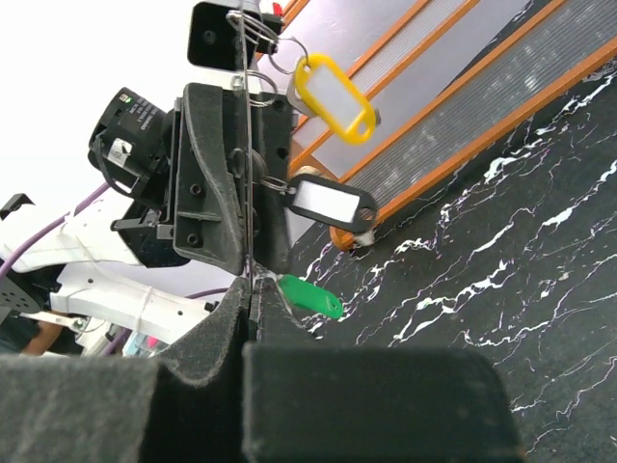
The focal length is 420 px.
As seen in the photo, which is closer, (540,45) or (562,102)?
(562,102)

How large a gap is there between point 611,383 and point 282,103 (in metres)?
0.305

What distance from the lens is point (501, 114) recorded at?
0.563 meters

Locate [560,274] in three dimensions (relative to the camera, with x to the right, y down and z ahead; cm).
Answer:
(22.6, 3.9, 39.2)

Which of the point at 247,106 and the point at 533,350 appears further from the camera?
the point at 533,350

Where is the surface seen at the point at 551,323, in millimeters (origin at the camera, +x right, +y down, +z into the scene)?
(207, 79, 370)

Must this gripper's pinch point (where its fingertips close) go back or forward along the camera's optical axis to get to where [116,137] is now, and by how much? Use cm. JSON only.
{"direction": "forward", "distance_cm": 14.8}

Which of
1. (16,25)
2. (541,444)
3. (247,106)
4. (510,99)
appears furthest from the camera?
(16,25)

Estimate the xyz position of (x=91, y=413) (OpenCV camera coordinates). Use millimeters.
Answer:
(-16, 13, 29)

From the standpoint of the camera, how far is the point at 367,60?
2.083ft

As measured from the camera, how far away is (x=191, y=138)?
0.751 feet

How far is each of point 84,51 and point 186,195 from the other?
564mm

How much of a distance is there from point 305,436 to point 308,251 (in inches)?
29.12

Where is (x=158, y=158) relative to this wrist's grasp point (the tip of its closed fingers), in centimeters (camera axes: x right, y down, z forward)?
(-9.3, -7.4, 15.9)

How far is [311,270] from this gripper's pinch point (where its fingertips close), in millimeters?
576

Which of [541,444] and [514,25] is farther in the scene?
[514,25]

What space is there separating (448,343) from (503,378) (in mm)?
68

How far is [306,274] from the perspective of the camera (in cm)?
72.7

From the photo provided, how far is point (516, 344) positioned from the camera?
0.383 meters

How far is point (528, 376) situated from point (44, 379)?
401mm

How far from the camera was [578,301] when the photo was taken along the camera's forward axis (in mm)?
366

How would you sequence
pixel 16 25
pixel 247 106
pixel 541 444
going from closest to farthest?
pixel 247 106
pixel 541 444
pixel 16 25

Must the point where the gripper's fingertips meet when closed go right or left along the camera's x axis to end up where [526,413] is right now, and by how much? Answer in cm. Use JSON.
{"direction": "right", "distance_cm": 19.3}

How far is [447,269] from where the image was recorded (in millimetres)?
495

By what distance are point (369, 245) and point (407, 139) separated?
0.657 feet

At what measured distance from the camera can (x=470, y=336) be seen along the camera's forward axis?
0.420 meters

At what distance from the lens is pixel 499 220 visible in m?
0.480
